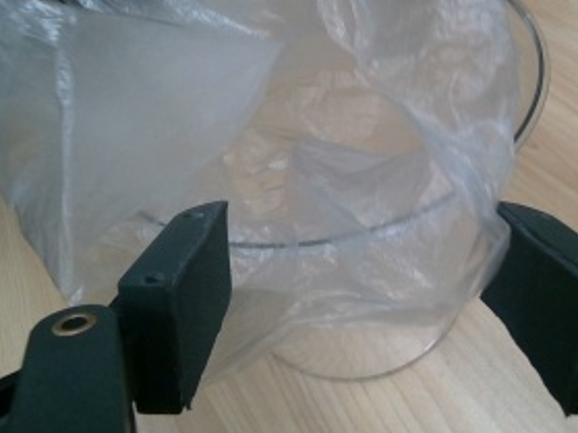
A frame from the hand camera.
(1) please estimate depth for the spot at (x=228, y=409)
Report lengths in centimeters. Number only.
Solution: 25.3
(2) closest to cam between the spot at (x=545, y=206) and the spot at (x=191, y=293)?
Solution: spot at (x=191, y=293)
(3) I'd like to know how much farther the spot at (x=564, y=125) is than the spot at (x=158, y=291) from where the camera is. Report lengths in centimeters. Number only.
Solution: 24.4
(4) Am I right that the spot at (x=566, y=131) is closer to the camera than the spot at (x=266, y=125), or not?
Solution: No.
